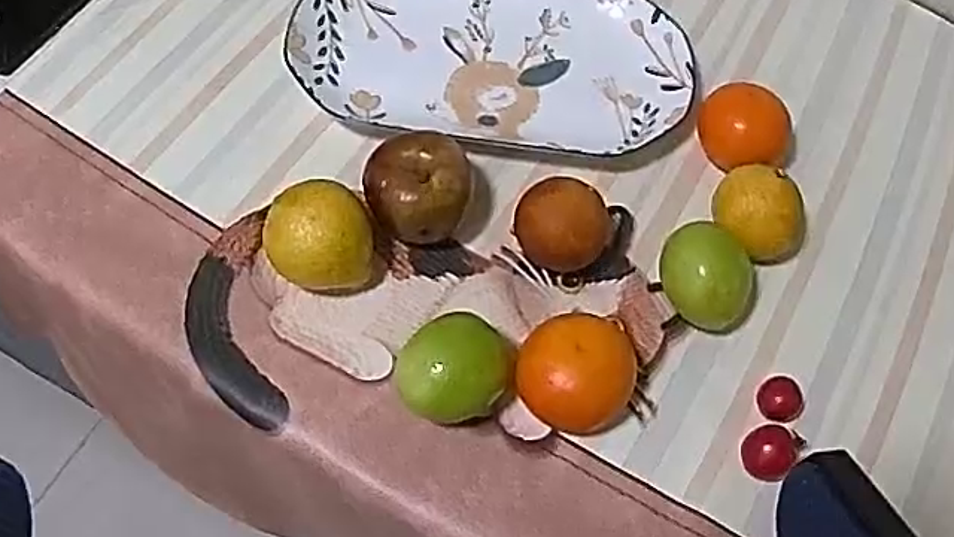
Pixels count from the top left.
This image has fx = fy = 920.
Prompt: Is the statement that the white floral plate at x=540, y=61 outsizes the orange at x=573, y=372 in real life untrue?
Response: no

Prompt: If this photo were flipped left to right, would the orange at x=573, y=372 appear to the left or right of the brown fruit at x=415, y=176?
Response: left

Prompt: In a horizontally flipped copy of this photo, is the brown fruit at x=415, y=176 to the left or right of the orange at x=573, y=372?
Response: right

